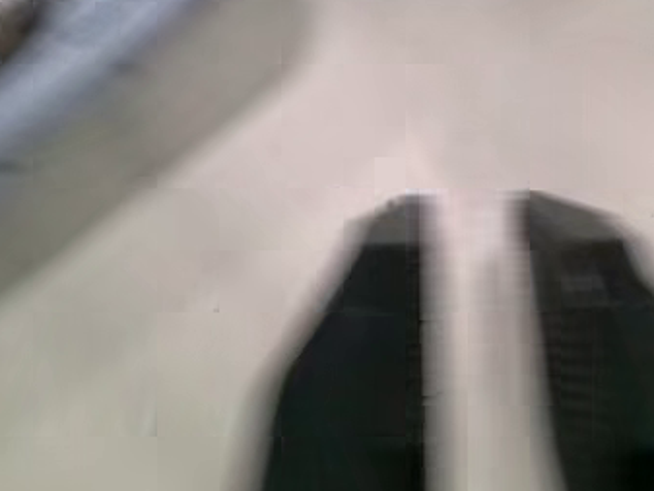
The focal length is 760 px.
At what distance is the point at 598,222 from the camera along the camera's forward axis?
86mm

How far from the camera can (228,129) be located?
0.126 m

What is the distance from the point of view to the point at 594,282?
0.243 feet

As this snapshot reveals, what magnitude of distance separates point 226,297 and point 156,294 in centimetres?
1.2

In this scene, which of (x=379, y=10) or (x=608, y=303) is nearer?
(x=608, y=303)

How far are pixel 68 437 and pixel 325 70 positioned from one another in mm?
72

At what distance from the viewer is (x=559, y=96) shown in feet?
0.389

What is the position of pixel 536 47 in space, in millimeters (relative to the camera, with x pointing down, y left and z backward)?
(-32, -34, -119)

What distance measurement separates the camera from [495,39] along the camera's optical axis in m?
0.120

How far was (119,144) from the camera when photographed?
0.420 ft

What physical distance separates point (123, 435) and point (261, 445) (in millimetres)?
69

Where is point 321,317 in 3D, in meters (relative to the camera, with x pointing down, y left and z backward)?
(0.007, 0.000, -0.076)

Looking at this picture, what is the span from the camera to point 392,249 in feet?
0.267

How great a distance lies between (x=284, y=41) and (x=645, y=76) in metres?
0.059

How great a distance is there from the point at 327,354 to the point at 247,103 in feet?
0.209

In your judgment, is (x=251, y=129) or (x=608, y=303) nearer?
(x=608, y=303)

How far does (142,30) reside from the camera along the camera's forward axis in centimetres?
11.6

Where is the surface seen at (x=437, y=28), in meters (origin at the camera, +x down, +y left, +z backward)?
(-0.036, -0.018, -0.121)

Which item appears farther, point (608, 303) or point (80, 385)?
point (80, 385)

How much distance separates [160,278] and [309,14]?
1.95 inches

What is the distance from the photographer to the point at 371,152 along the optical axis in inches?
4.85
